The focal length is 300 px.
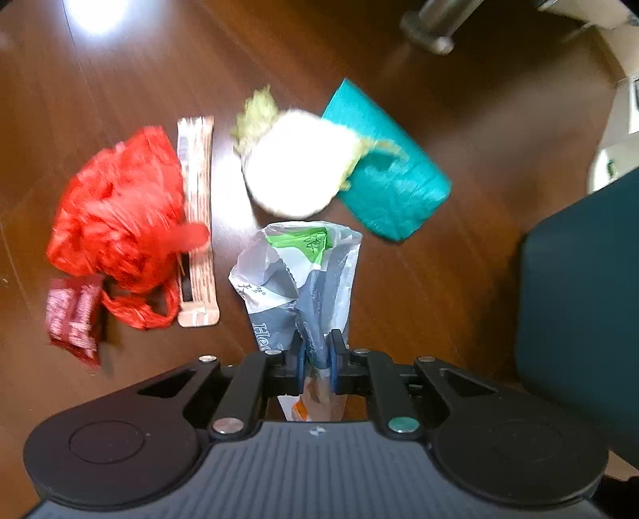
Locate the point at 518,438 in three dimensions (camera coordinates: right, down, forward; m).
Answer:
(0.043, 0.037, 0.045)

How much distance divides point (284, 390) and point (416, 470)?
6.0 centimetres

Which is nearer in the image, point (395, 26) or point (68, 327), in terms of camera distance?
point (68, 327)

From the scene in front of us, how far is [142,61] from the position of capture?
0.183m

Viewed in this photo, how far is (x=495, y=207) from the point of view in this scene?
26.2 centimetres

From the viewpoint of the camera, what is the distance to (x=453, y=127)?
0.837 ft

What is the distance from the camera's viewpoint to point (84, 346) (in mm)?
141

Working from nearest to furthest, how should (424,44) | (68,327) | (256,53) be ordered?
(68,327) < (256,53) < (424,44)

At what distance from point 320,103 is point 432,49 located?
0.176 meters

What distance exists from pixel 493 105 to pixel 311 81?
0.225 meters

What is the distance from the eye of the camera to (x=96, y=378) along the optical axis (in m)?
0.166

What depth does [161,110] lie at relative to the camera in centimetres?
18.9

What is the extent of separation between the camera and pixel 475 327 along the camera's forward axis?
24.5 cm

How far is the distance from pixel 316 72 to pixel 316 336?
21.9cm

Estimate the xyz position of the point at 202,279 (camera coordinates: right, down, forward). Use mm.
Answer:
(-75, 8, 188)

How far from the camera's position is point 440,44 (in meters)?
0.259

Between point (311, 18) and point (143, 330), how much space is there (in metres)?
0.314

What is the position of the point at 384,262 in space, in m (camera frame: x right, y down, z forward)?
(0.051, -0.003, 0.225)

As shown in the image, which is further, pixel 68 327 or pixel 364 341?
pixel 364 341

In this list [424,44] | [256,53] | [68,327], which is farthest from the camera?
[424,44]

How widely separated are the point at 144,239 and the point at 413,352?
204mm

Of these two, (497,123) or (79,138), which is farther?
(497,123)

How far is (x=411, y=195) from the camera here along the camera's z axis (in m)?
0.202
